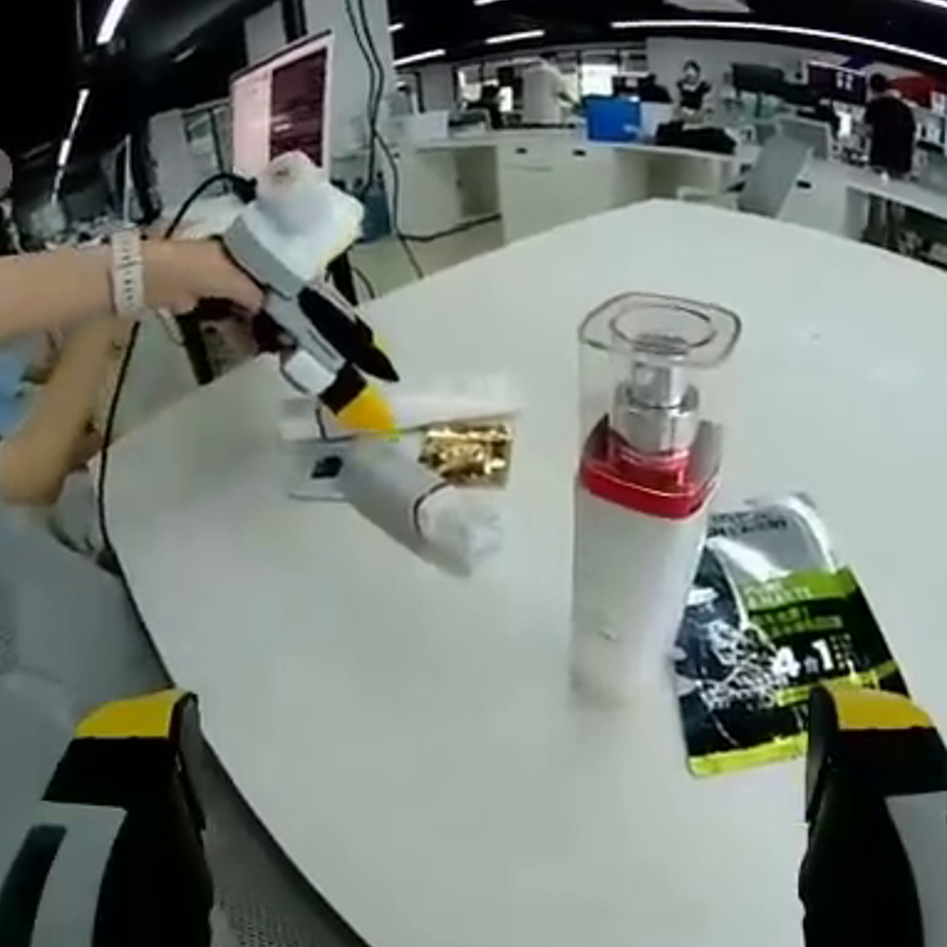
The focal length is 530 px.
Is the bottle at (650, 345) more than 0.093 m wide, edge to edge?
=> No.
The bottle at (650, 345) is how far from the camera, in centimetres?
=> 12.3 cm.
